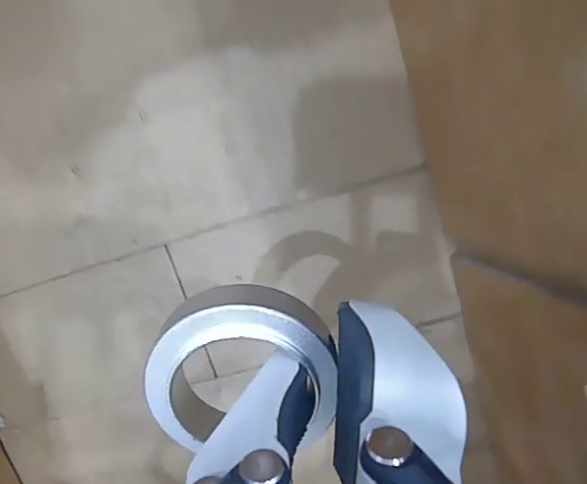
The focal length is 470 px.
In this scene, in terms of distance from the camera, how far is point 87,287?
209mm

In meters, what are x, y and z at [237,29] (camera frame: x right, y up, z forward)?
(-0.020, 0.078, 0.189)

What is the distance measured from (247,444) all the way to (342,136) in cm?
13.1

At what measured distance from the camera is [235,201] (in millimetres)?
198

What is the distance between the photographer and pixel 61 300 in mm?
211

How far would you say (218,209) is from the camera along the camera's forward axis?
0.653 ft

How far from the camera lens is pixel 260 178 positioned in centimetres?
19.6

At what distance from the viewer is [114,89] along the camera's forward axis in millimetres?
198

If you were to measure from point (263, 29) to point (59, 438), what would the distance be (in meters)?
0.20

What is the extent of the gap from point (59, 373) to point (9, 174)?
0.09 m

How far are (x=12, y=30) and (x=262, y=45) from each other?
3.81 inches

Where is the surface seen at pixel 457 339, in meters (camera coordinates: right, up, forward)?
(0.069, -0.042, 0.194)

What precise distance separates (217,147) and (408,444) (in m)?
0.15

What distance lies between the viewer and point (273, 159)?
0.636 feet

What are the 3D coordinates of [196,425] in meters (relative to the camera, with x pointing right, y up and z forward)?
(-0.025, -0.047, 0.120)

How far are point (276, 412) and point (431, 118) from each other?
112mm

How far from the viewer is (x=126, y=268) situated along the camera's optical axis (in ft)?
0.68

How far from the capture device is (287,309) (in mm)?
113
